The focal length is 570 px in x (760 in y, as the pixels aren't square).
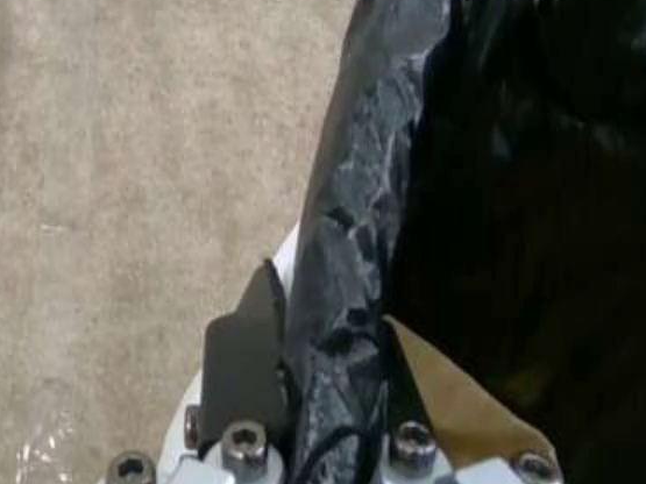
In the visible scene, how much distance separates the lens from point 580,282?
213 millimetres

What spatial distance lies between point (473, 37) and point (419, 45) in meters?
0.025

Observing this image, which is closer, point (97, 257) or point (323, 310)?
point (323, 310)

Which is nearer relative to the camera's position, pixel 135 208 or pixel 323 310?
pixel 323 310

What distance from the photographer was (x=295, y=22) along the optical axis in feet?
2.568

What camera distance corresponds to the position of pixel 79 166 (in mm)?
594

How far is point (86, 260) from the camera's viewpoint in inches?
21.43

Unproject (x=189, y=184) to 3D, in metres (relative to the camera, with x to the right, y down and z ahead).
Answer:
(-0.147, -0.047, 0.618)

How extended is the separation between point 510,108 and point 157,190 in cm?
48.1

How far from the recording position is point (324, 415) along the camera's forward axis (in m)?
0.102

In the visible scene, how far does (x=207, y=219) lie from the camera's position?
0.602m

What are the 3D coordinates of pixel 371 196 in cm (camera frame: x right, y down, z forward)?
(0.9, -0.7, 11.8)

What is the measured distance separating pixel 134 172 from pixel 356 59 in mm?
525

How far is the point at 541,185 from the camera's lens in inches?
7.87

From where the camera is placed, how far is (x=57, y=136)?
607 mm

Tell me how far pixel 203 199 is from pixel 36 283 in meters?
0.185

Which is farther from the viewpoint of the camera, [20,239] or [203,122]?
[203,122]

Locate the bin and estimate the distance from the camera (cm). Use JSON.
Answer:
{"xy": [369, 179], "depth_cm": 11.9}
